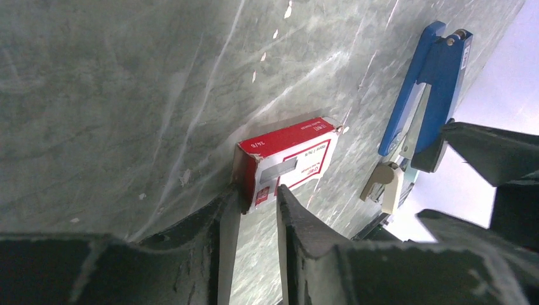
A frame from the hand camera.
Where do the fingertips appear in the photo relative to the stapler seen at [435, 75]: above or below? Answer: The fingertips appear below the stapler seen at [435, 75] in the photo.
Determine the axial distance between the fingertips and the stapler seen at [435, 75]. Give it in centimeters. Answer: Roughly 13.2 centimeters.
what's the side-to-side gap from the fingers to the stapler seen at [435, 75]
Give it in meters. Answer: Just about 0.156 meters to the right.
